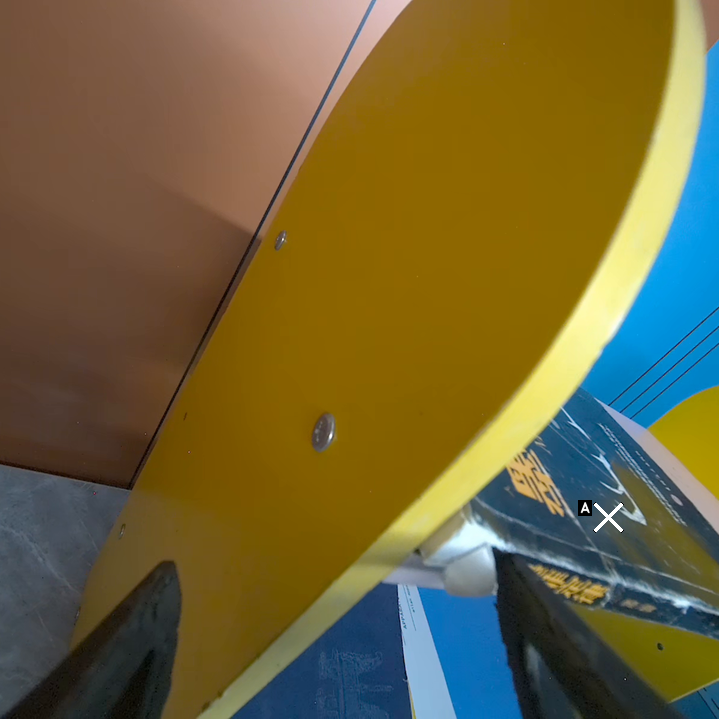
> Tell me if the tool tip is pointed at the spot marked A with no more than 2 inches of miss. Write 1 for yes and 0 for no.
0
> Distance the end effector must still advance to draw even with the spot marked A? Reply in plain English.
The spot marked A is 1.5 inches ahead.
